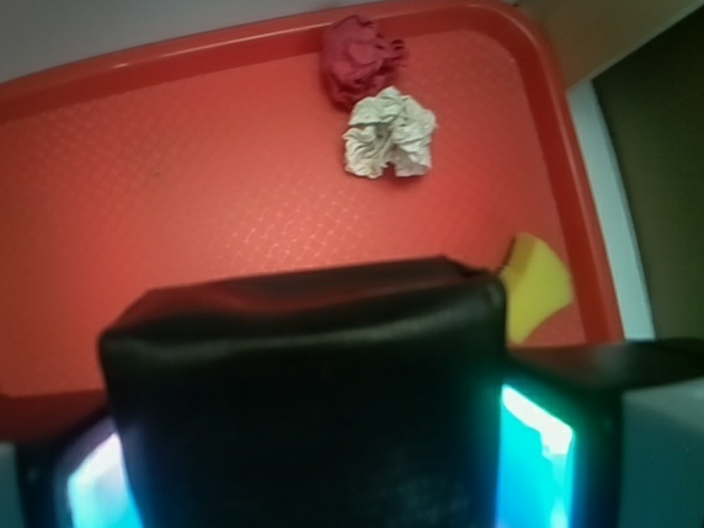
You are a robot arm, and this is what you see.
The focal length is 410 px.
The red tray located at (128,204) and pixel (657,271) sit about 34.8 cm from each other.
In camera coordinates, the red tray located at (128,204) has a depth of 23.2 cm.
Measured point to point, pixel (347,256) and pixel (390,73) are 11.2 cm apart.
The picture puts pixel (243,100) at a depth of 24.6 cm.
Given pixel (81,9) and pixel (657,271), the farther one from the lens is pixel (657,271).
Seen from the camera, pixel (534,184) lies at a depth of 27.3 cm.
